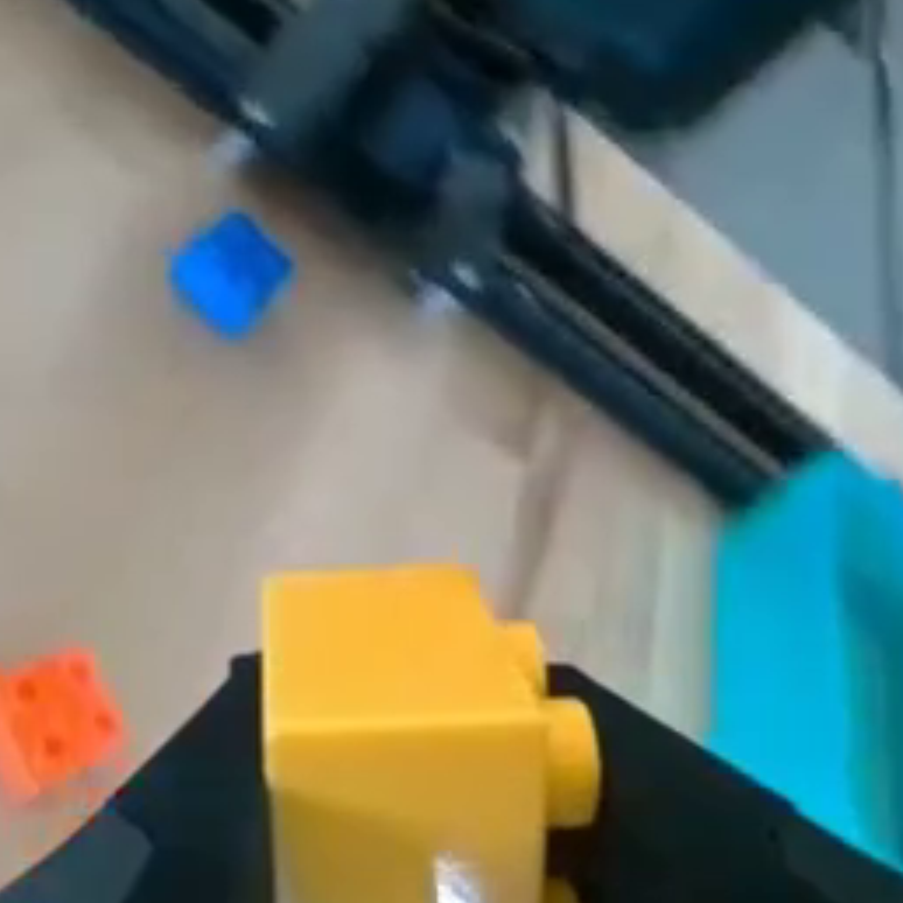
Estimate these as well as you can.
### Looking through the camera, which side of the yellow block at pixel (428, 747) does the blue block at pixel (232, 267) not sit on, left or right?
right

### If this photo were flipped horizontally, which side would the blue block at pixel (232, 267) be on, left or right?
right

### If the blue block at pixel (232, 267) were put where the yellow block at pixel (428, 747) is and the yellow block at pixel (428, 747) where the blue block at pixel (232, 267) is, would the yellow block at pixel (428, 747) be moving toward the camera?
no

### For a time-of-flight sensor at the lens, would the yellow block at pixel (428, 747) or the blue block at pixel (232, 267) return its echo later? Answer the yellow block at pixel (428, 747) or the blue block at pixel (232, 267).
the blue block

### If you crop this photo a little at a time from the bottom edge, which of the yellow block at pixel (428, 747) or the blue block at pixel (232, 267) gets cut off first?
the yellow block

